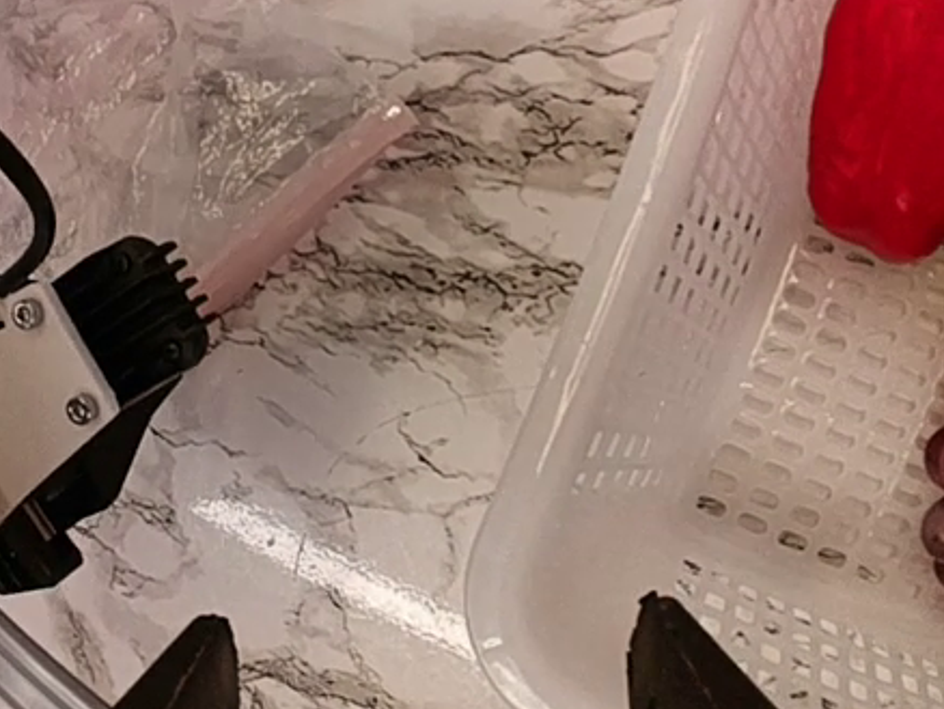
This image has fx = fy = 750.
### Which way should the white basket seen at (748, 382) slide to reach the farther side edge of the photo, right or left?
left

### If you stood in front of the camera facing into its lens, which hand would be on the side of the white basket seen at (748, 382): left or right?
left

